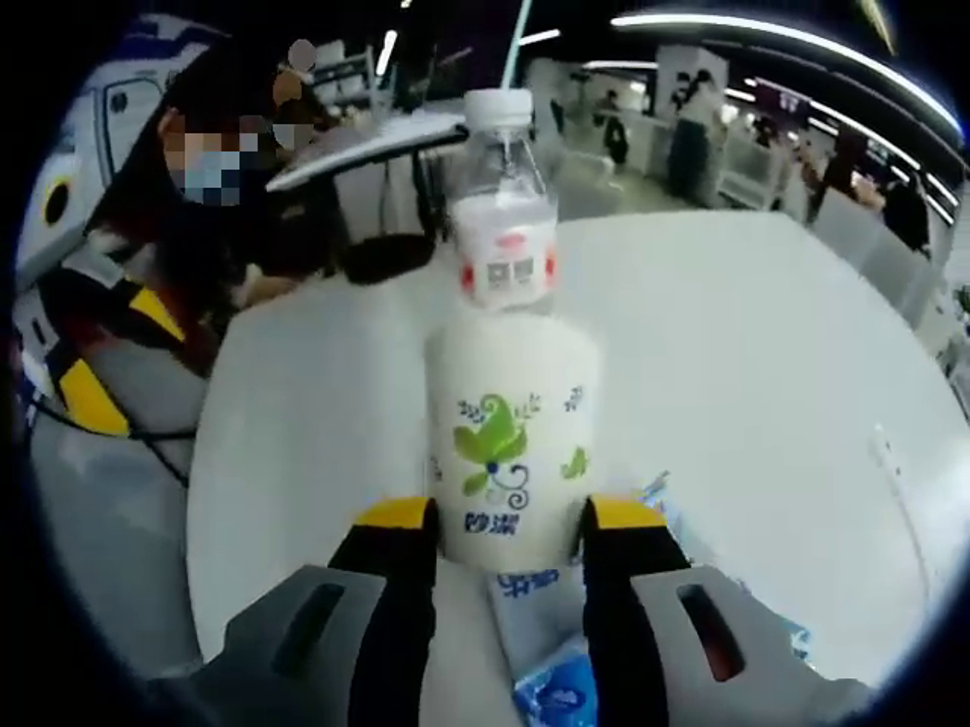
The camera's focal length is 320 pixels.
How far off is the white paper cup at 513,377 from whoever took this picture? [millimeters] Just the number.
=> 95
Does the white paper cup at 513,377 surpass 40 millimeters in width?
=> Yep
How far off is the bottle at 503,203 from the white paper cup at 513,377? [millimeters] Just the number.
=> 88
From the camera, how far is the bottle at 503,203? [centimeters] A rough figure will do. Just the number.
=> 14
